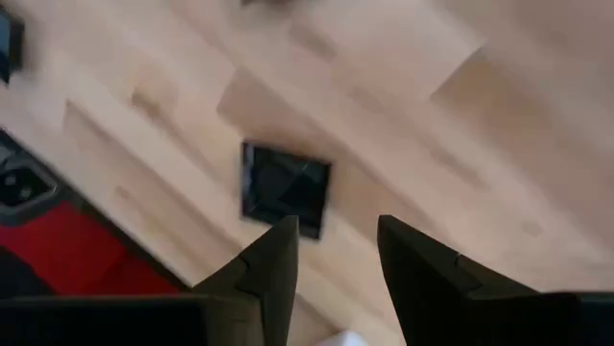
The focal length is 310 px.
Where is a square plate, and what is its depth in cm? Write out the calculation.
Position in the image: (286, 188)
Edge pixels: (241, 180), (325, 202)
Size in pixels = √((325 − 241)² + (202 − 180)²) = 87 px
Actual size ≈ 6.7 cm
Distance from the camera = focal length × actual size / size in pixels = 310 × 6.7 / 87 = 23.9 cm
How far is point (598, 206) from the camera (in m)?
0.164
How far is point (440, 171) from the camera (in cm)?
18.5
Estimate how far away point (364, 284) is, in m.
0.241
